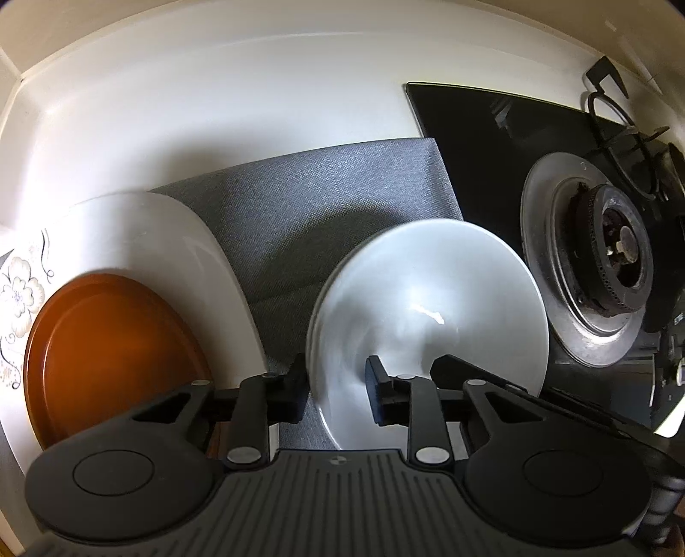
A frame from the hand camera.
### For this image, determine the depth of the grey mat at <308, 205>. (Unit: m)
0.197 metres.

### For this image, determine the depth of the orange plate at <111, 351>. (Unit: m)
0.150 metres.

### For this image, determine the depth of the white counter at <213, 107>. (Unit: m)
0.206 metres.

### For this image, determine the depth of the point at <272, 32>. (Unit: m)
0.217 metres.

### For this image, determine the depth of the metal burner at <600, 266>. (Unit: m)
0.188 metres.

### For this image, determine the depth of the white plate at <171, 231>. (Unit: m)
0.149 metres.

